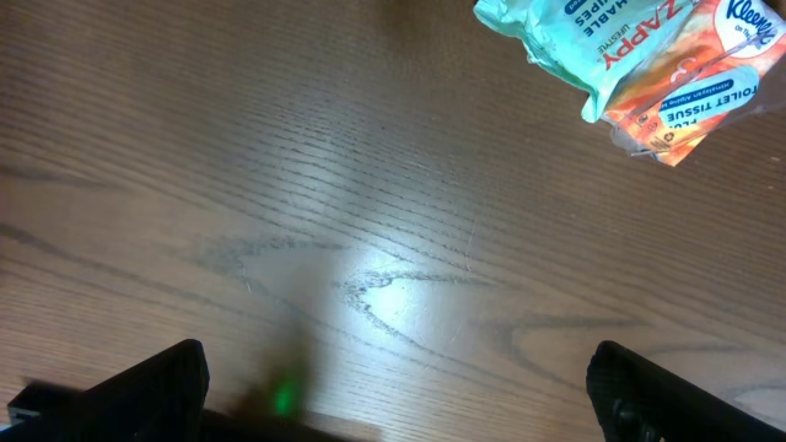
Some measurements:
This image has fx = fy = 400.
Q: Can you tell me whether the orange packet near column 676, row 98 is within 40 cm of the gripper's fingertips in a straight line? (yes/no)
A: yes
Q: Alignment check: must the teal pack near column 587, row 37 move left or right in the picture to be in line with the fixed gripper?
A: left
